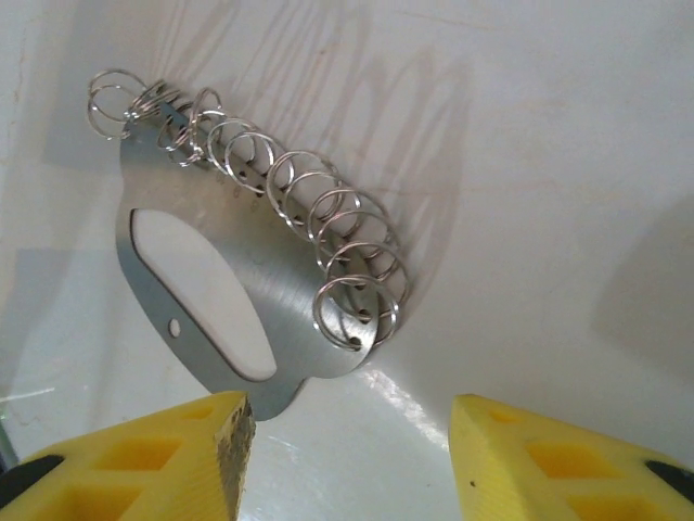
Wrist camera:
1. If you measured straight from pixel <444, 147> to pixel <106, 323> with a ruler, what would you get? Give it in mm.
The distance is about 174 millimetres.
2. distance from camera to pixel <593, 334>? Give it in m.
About 0.090 metres from the camera.
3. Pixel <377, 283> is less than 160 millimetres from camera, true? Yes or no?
Yes.
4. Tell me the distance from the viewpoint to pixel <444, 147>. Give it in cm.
Pixel <444, 147> sits about 10.8 centimetres away.
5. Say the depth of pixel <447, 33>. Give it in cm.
10.8 centimetres, roughly.
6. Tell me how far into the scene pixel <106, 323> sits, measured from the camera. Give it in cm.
The camera is 19.9 centimetres from pixel <106, 323>.
